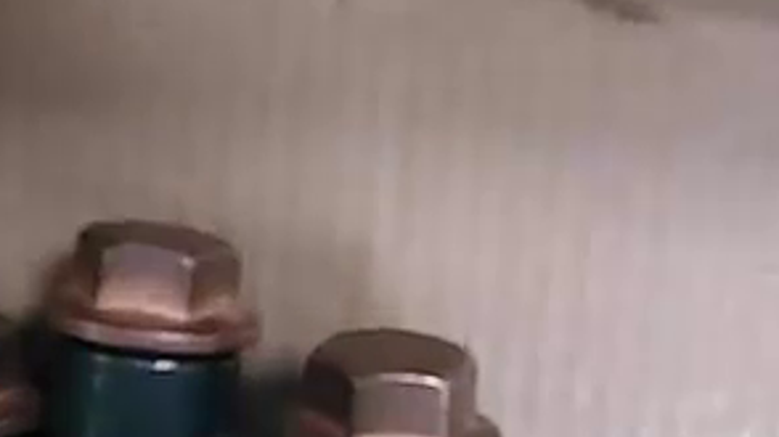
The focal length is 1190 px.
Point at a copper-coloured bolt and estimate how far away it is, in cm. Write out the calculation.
Pixel: (141, 287)
Edges: (147, 350), (164, 224)
Size in pixels = √((164 - 147)² + (350 - 224)²) = 127 px
True size ≈ 1.2 cm
Distance from the camera = focal length × true size / size in pixels = 1190 × 1.2 / 127 = 11.2 cm
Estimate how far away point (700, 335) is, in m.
0.128
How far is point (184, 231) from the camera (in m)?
0.110
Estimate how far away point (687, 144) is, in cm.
12.4
